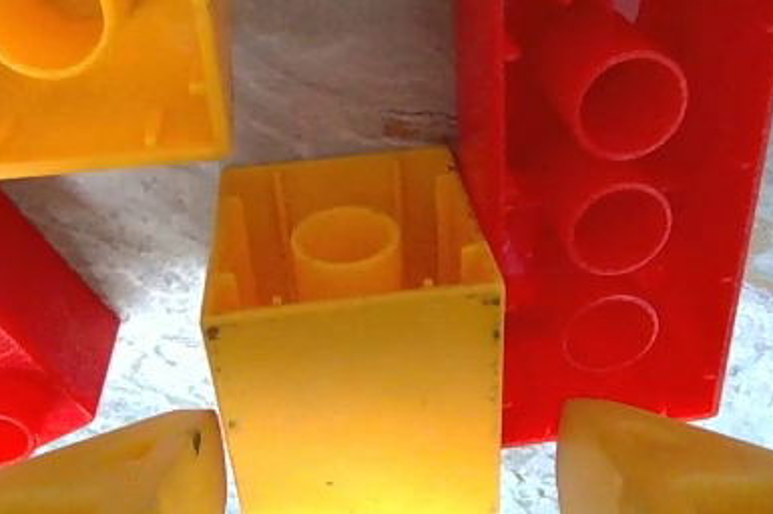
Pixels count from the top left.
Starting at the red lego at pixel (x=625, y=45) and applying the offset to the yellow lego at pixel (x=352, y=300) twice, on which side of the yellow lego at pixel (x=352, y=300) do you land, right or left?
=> left
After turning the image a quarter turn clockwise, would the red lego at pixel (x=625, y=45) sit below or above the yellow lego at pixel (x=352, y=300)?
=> below
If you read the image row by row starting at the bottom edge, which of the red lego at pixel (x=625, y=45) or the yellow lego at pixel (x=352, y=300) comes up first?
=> the yellow lego
